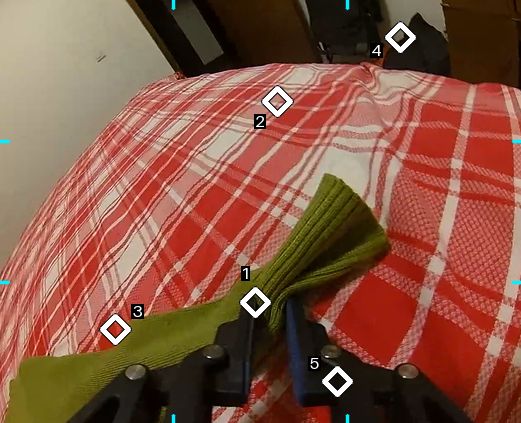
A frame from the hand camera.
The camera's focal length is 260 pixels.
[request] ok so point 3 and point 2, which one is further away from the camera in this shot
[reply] Point 2.
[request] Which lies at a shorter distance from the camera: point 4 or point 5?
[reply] Point 5.
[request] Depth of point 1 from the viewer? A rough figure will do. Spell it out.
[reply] Eleven centimetres.
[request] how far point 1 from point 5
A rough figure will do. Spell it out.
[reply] Six centimetres.
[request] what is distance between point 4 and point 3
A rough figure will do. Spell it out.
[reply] One hundred ninety-six centimetres.
